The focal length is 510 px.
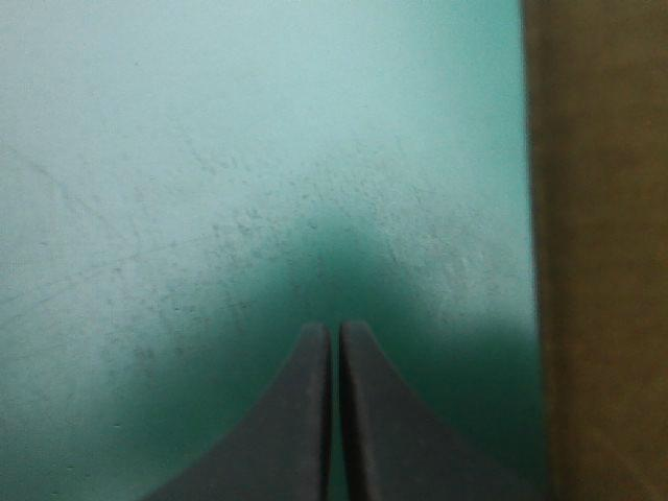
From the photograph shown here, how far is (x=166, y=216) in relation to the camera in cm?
36.7

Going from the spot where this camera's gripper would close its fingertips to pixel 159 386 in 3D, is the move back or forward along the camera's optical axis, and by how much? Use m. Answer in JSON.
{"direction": "forward", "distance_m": 0.209}

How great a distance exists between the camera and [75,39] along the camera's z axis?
1.253ft

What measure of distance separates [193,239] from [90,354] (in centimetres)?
9.9

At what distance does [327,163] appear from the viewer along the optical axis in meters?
0.44

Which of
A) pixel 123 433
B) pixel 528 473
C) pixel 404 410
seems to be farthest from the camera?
pixel 528 473

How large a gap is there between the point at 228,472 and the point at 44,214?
12.61 inches

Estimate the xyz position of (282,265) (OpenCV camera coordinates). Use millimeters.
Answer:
(-36, 31, 394)

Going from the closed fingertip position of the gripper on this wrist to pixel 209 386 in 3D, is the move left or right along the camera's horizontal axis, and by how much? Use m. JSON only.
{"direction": "left", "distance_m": 0.081}

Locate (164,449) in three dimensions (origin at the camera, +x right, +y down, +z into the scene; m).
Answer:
(-0.101, 0.138, 0.319)

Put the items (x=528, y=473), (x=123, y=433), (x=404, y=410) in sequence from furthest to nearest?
1. (x=528, y=473)
2. (x=123, y=433)
3. (x=404, y=410)

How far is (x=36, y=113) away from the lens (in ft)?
1.15

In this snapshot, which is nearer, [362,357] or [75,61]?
[362,357]

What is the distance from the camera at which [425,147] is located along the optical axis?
0.50 m

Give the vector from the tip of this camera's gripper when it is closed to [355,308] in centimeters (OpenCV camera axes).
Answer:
(1.9, 3.5, 28.9)

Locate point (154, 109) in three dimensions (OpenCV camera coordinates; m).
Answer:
(-0.132, -0.087, 0.391)

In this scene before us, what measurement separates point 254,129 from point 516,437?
33.7 cm

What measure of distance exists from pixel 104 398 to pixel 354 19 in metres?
0.40

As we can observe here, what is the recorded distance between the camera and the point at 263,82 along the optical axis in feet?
1.45

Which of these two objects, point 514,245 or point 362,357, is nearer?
point 362,357

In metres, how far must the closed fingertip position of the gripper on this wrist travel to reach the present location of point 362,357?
0.02

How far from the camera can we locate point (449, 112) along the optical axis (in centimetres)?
53.4

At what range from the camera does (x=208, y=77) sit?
0.42m

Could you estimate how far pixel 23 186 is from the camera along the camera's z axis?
33.3 cm

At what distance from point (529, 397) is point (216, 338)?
28.3 cm

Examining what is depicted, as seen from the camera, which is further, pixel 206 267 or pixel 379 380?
pixel 206 267

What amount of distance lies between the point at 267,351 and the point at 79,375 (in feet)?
0.39
